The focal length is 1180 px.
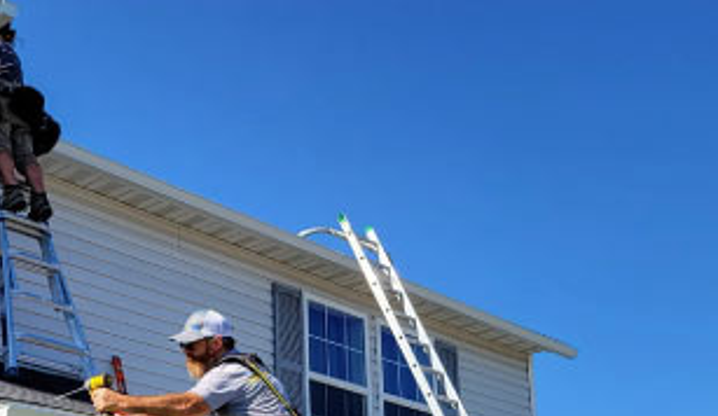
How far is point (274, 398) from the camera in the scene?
15.2ft

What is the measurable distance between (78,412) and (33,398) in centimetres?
30

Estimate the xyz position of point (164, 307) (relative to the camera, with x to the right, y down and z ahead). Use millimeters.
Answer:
(-1613, 825, 9642)

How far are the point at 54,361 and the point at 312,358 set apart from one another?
10.7ft

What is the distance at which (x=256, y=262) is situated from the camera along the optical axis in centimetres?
1080

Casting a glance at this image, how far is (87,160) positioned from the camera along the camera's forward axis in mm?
8846

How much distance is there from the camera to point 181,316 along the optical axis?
32.1ft

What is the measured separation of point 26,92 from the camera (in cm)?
772

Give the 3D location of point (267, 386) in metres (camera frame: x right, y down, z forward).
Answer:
(-0.36, 0.71, 4.61)

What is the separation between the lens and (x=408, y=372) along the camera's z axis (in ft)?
40.1

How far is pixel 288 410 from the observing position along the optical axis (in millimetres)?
4620

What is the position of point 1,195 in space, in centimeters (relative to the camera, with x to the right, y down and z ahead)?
(-232, -9, 749)

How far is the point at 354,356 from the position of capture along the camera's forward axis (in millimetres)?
11614

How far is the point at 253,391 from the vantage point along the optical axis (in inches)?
182

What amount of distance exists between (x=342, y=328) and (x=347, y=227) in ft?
8.83
